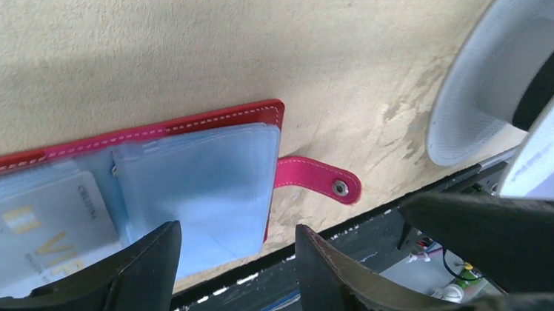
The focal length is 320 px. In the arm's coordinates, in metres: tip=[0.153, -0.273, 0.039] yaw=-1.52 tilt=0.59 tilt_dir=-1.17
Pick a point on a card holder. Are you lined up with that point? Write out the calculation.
Card holder: at (190, 170)
Where the gripper would land: (221, 209)
Error right in the picture ~ -0.012 m
Error up in the picture ~ 0.026 m
Picture right, in the arm's axes = (cos(yaw), sin(yaw)) = (cos(-1.52), sin(-1.52)) = (0.051, -0.999)
Picture up, in the arm's axes = (-sin(yaw), cos(yaw)) = (0.999, 0.051)
Move = error right * picture right + error up * picture up = -0.012 * (0.051, -0.999) + 0.026 * (0.999, 0.051) = (0.025, 0.013) m
Target = tip + move = (0.153, -0.273) + (0.025, 0.013) = (0.178, -0.260) m
Distance to move = sqrt(0.025**2 + 0.013**2) = 0.028 m
Lined up (within 0.02 m)? 0.028 >= 0.02, so no
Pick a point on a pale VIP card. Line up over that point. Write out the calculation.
Pale VIP card: at (21, 241)
Where the gripper would land: (221, 209)
Error right in the picture ~ -0.079 m
Error up in the picture ~ 0.017 m (as if seen from straight overhead; perspective puts the point's pixel below the landing spot)
Picture right, in the arm's axes = (cos(yaw), sin(yaw)) = (cos(-1.52), sin(-1.52)) = (0.051, -0.999)
Picture up, in the arm's axes = (-sin(yaw), cos(yaw)) = (0.999, 0.051)
Move = error right * picture right + error up * picture up = -0.079 * (0.051, -0.999) + 0.017 * (0.999, 0.051) = (0.013, 0.080) m
Target = tip + move = (0.153, -0.273) + (0.013, 0.080) = (0.166, -0.193) m
Distance to move = sqrt(0.013**2 + 0.080**2) = 0.081 m
Lined up to begin with (within 0.02 m)? 0.081 >= 0.02, so no
